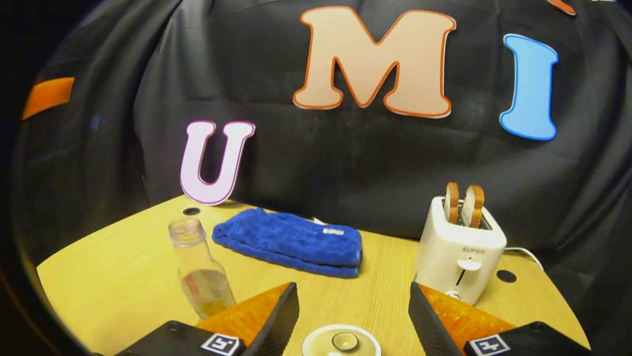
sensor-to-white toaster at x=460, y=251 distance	26.4 centimeters
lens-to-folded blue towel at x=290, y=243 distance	46.5 centimeters
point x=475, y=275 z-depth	25.5 centimeters
